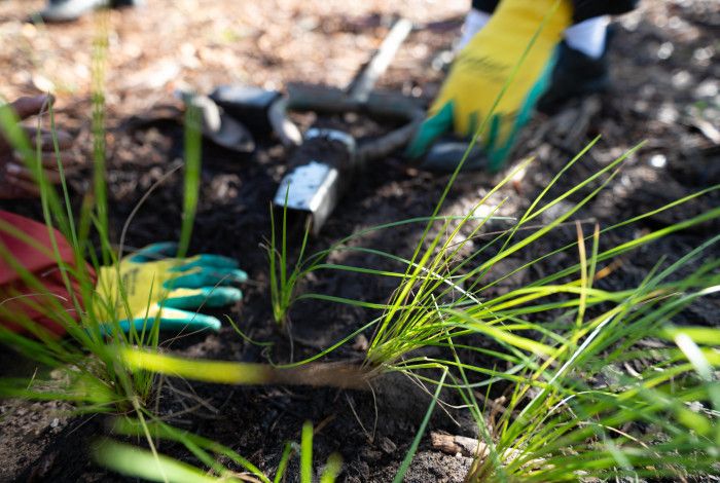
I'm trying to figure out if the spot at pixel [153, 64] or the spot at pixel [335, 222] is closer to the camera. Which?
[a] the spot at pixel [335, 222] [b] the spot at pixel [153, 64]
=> a
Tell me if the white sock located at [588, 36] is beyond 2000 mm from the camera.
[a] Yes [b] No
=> b
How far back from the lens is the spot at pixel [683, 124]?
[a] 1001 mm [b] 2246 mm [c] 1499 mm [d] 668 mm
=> a
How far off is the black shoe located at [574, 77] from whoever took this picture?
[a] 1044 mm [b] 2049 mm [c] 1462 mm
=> a
